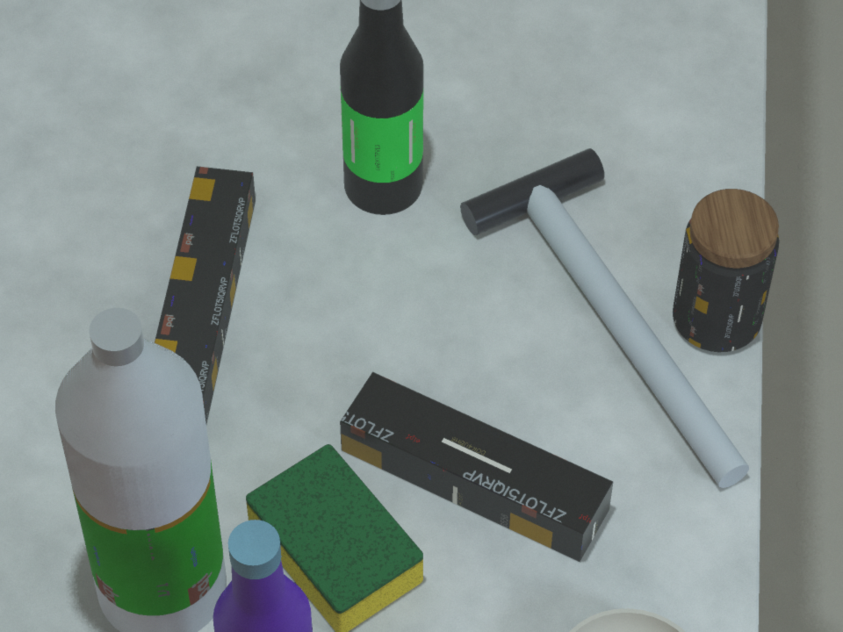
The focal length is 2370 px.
Prompt: how far away is the sponge @ (337,539) from the camera in this shot
Round it. Write numbers in words.
Response: one hundred fifty-nine centimetres

Prompt: Which is the closer of the two, the bottle @ (142,479) or the box @ (207,271)?
Response: the bottle

Prompt: What distance is the hammer @ (607,298) from the camera at? Round it. Write numbers in words.
Response: one hundred seventy-two centimetres

Prompt: If I drew a straight line from the box @ (207,271) to the hammer @ (607,298), how long would it be? Round it. Write numbers in words.
Response: twenty-nine centimetres

Prompt: I want to know how far the point at (795,29) is from the camera. Round it. Write numbers in words.
Response: three hundred one centimetres

